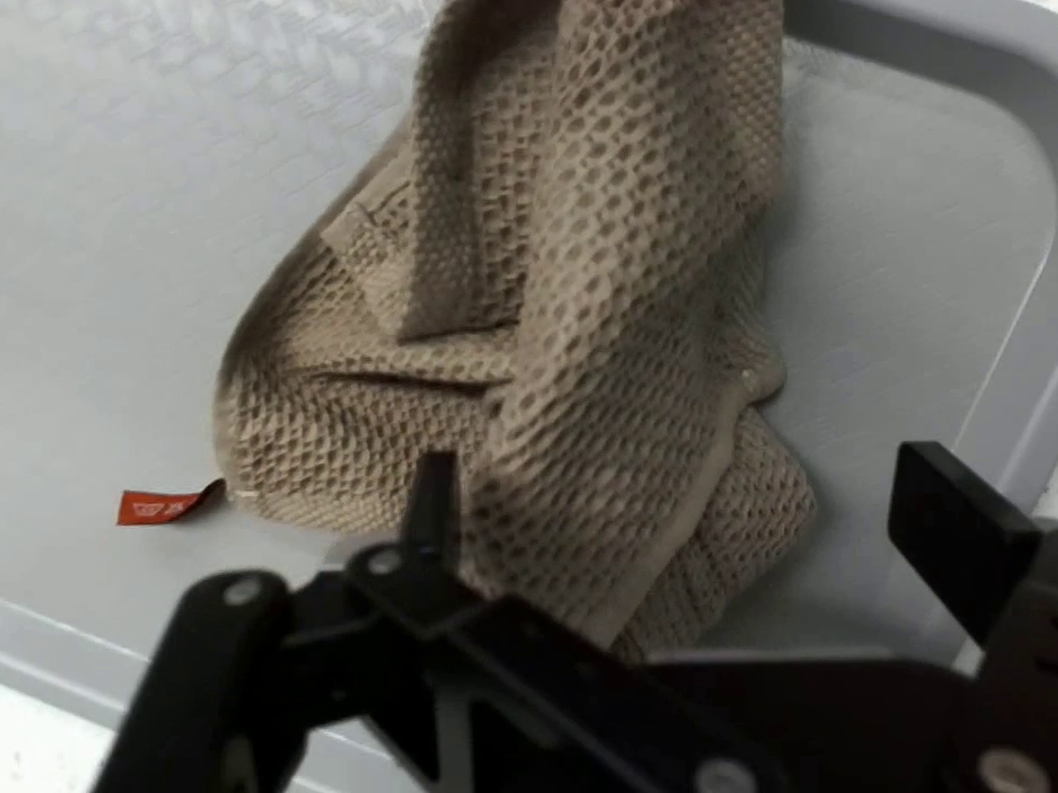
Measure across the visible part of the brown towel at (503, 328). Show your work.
Real span: about 15.4 cm
Opposite edges: (238, 328), (765, 328)
Span in the image = 765 - 238 = 527 px
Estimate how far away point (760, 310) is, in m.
0.234
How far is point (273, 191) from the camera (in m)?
0.253
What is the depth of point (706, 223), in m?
0.179
